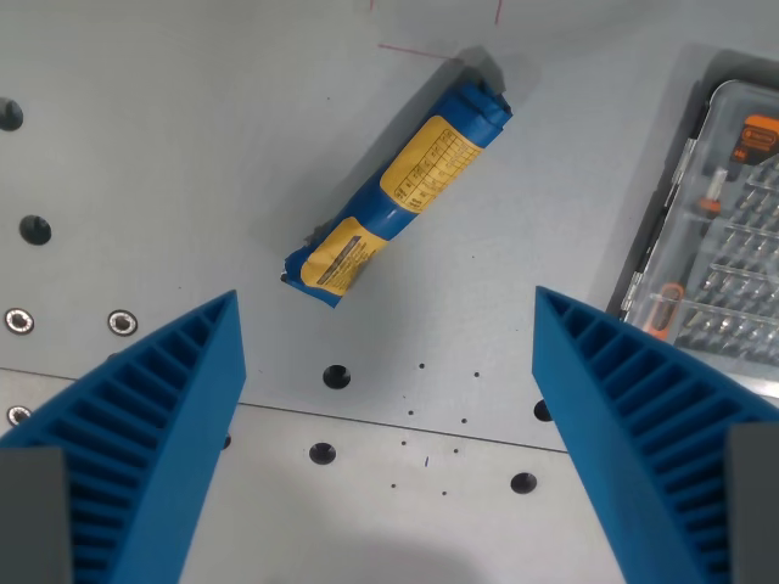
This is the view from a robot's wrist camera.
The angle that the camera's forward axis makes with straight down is 25°.
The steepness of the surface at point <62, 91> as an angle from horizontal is 0°.
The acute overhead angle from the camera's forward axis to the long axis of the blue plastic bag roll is 43°.
